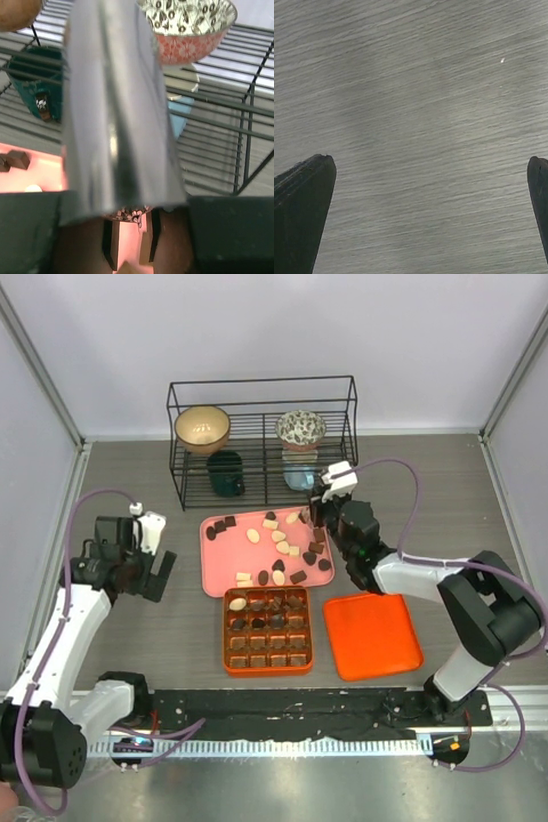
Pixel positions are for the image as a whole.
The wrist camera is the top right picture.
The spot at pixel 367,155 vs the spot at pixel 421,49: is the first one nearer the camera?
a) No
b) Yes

a) No

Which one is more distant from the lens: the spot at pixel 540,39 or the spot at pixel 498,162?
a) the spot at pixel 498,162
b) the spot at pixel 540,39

a) the spot at pixel 498,162

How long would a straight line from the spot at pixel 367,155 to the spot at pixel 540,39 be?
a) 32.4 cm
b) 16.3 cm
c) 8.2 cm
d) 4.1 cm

b) 16.3 cm

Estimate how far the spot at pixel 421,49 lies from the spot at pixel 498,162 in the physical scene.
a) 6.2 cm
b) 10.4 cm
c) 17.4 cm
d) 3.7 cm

b) 10.4 cm

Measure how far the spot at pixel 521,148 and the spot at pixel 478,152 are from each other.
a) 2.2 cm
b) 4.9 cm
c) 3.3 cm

c) 3.3 cm

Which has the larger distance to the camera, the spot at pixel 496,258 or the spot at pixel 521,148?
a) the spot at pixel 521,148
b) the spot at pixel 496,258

b) the spot at pixel 496,258

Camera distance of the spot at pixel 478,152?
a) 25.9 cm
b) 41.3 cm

a) 25.9 cm

